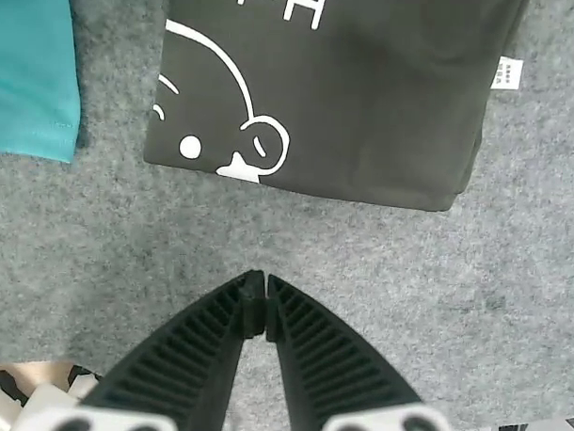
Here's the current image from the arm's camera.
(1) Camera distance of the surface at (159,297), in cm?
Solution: around 24.9 cm
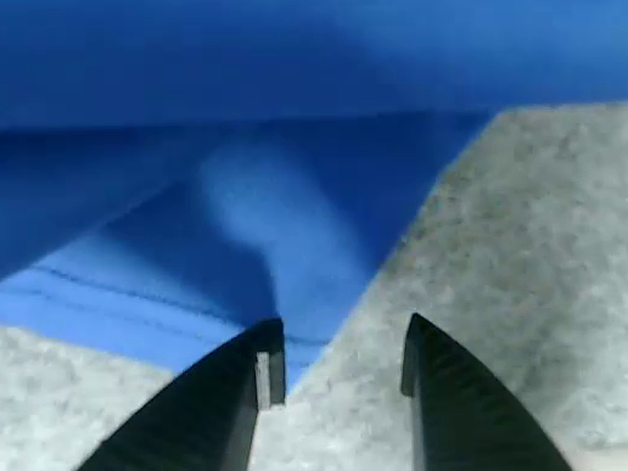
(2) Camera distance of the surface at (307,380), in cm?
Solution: around 14.9 cm
